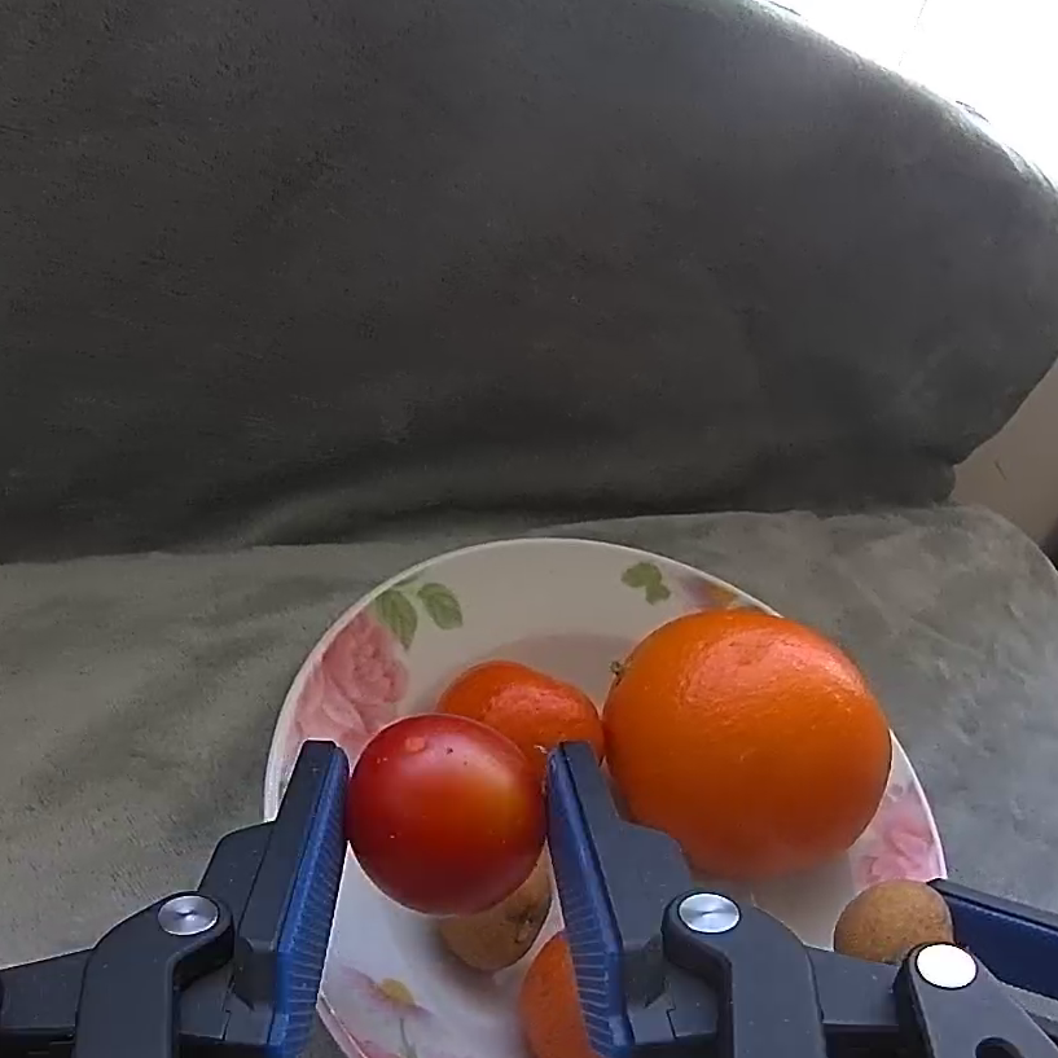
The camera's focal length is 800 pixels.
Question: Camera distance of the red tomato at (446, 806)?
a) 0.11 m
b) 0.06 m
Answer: a

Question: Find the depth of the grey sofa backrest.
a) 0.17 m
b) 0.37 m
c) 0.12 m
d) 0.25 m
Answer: a

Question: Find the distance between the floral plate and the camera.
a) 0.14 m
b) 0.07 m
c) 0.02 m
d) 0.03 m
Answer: a

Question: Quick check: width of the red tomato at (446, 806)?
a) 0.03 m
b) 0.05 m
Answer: a

